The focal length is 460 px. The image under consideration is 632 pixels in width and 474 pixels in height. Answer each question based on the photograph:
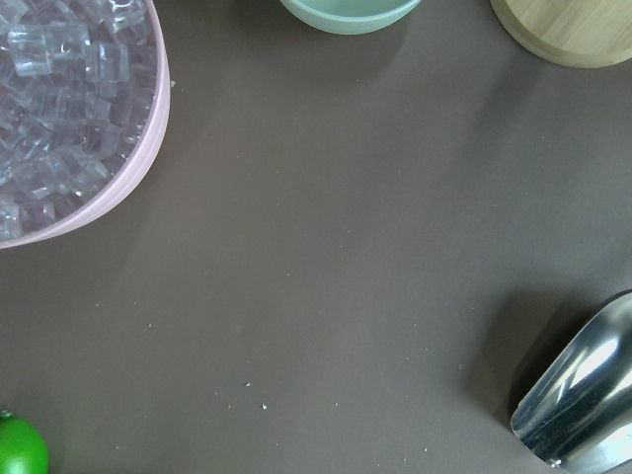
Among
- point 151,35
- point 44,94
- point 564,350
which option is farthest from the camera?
point 564,350

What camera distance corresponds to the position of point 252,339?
33.4 centimetres

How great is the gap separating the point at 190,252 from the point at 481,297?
0.218 metres

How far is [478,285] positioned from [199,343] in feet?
0.687

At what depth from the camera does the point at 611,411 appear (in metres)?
0.320

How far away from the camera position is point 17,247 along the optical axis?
338 millimetres

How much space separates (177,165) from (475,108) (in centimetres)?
23.1

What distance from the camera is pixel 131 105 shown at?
0.939 ft

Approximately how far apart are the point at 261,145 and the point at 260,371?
0.550 feet

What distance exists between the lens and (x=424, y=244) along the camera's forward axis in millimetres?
341

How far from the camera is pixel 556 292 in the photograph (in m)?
0.340

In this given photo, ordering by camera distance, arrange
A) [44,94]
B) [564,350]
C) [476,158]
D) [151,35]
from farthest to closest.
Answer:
[476,158], [564,350], [44,94], [151,35]

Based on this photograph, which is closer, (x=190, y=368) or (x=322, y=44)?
(x=190, y=368)

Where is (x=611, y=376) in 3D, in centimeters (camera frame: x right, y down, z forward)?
(20.7, 9.9, 31.9)

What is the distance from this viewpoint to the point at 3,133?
11.74 inches

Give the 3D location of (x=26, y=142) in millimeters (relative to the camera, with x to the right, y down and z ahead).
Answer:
(-189, -60, 296)

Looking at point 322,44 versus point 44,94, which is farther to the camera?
point 322,44

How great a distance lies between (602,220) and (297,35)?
0.893 feet

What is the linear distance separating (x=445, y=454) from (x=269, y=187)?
0.234 metres

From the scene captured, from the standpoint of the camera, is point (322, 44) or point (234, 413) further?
point (322, 44)

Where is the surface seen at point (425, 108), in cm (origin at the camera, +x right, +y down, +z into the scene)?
(8.3, -9.8, 35.0)

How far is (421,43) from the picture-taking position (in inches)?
13.94

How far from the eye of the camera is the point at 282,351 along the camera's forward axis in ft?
1.094
